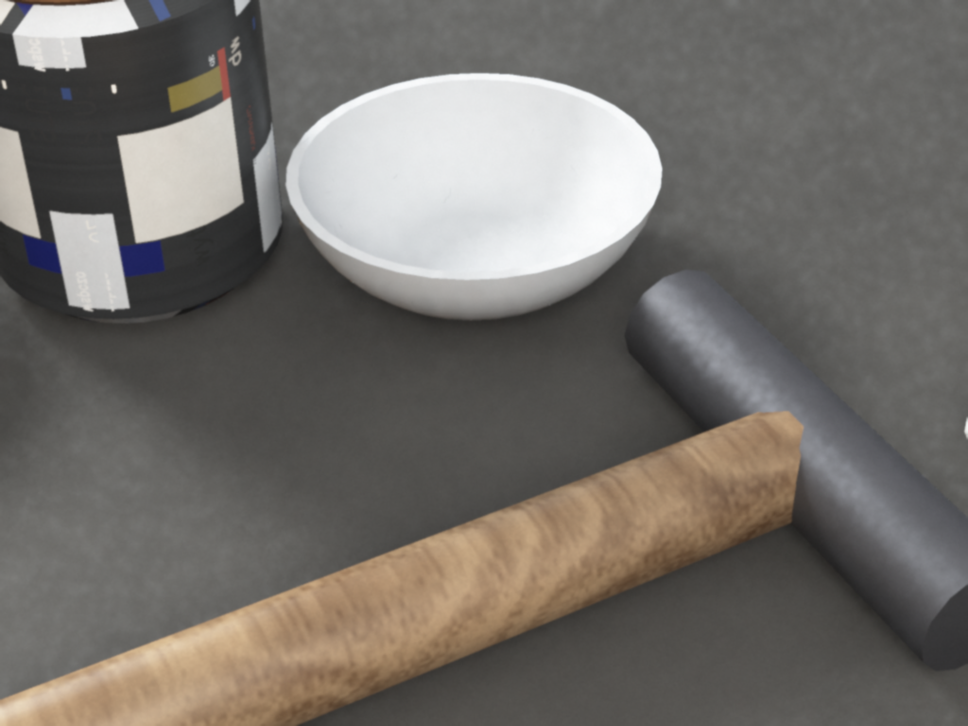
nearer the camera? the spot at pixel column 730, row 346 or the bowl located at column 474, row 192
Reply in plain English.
Weighing the spot at pixel column 730, row 346 against the bowl located at column 474, row 192 for camera distance, the nearer is the spot at pixel column 730, row 346.

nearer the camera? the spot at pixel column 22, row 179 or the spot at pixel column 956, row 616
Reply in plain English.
Weighing the spot at pixel column 22, row 179 against the spot at pixel column 956, row 616 for camera distance, the nearer is the spot at pixel column 956, row 616.

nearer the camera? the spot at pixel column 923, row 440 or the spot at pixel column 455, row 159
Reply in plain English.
Weighing the spot at pixel column 923, row 440 against the spot at pixel column 455, row 159 for camera distance, the nearer is the spot at pixel column 923, row 440.

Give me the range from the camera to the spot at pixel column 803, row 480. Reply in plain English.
The range from the camera to the spot at pixel column 803, row 480 is 0.36 m.

